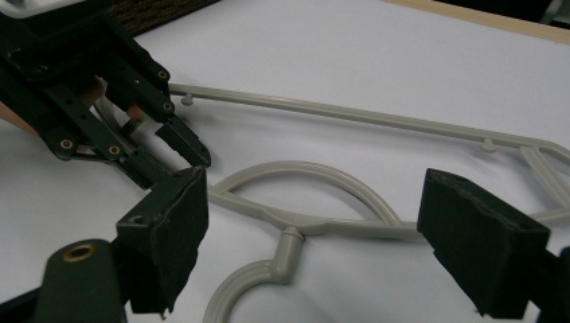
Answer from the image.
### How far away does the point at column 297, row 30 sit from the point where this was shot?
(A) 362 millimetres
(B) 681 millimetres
A

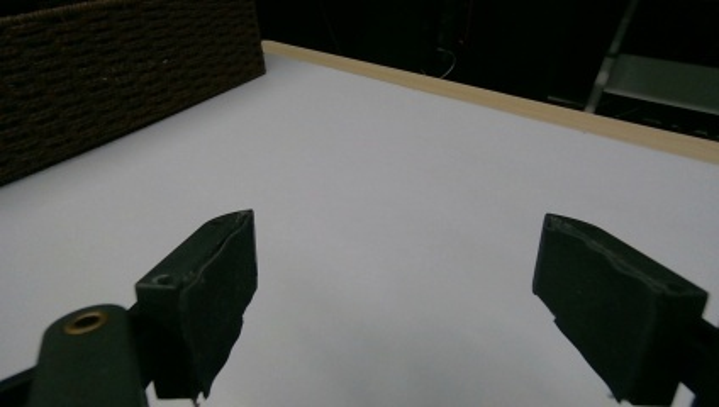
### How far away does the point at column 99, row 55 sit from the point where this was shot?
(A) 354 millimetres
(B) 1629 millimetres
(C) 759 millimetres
A

